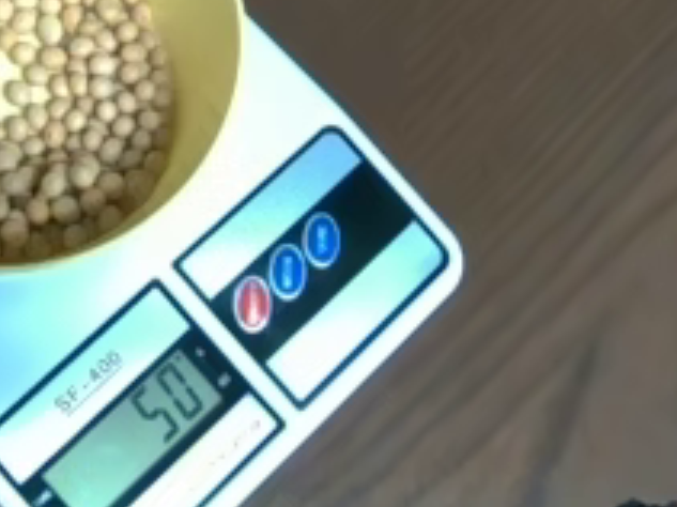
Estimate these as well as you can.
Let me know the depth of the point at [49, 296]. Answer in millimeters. 282 mm
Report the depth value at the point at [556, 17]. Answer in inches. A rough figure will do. 15 in
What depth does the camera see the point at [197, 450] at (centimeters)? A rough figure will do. 29 cm
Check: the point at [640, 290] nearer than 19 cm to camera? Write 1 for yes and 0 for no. 0
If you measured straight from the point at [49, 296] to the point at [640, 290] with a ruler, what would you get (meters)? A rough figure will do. 0.19 m
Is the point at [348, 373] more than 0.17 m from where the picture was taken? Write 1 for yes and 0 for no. 1
